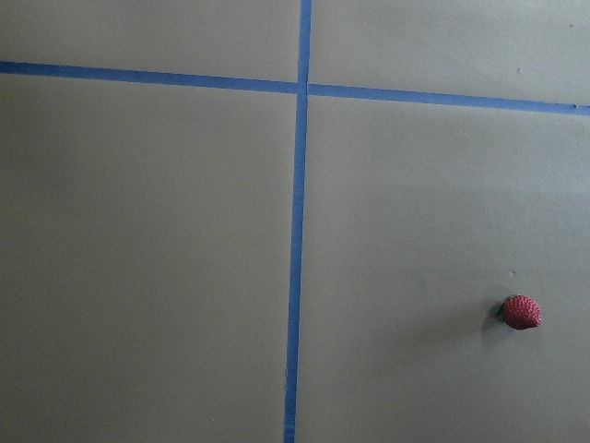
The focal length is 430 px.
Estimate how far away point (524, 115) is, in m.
0.41
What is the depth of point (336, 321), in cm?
38.4
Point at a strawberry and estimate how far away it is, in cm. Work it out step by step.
Location: (521, 311)
Opposite edges: (517, 294), (523, 329)
Apparent span = sqrt((523 - 517)**2 + (329 - 294)**2) = 36 px
Real span ~ 3.0 cm
Distance = focal length * real span / apparent span = 430 * 3.0 / 36 = 35.8 cm
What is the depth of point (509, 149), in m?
0.40
